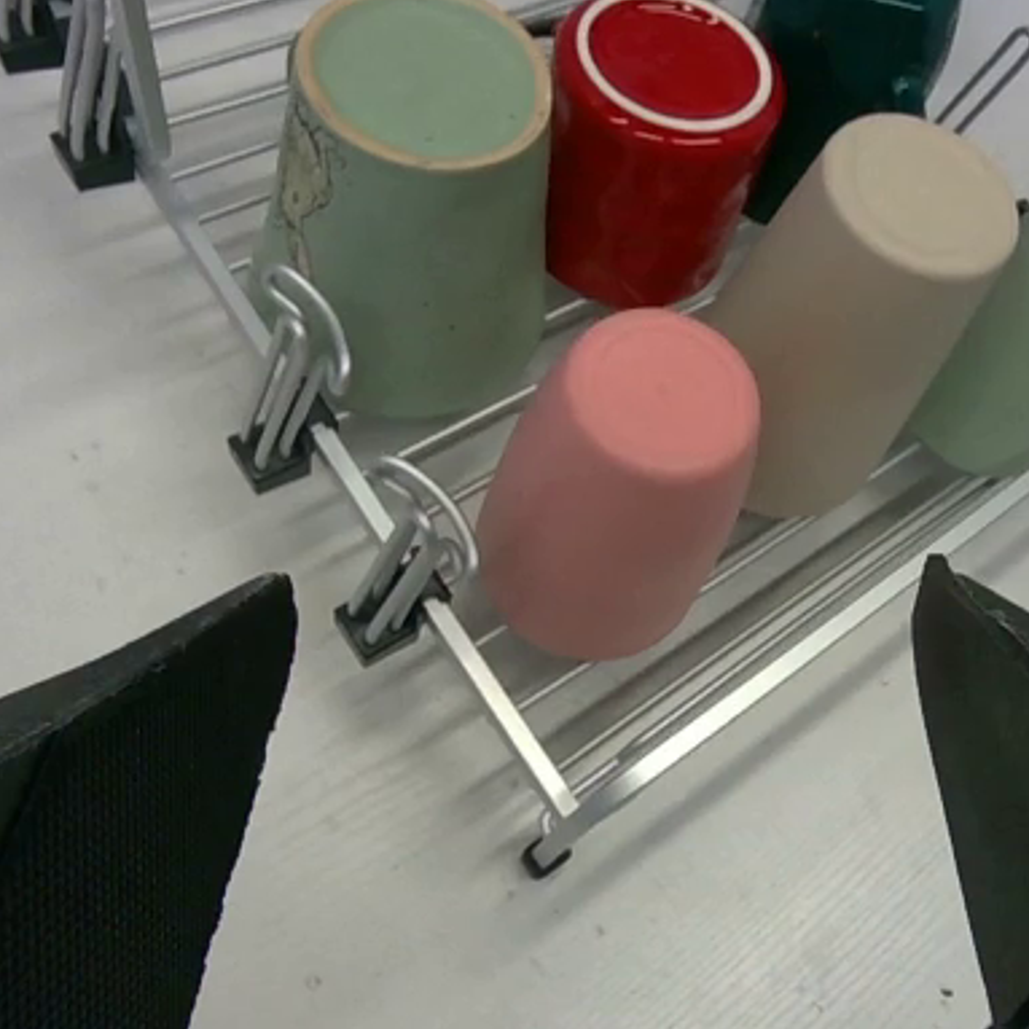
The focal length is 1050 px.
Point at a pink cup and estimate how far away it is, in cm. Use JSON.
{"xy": [621, 482], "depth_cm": 26.3}
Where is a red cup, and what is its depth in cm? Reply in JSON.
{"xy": [670, 92], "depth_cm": 35.1}
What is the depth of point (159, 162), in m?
0.347
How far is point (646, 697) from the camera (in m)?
0.392
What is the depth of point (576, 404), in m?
0.263
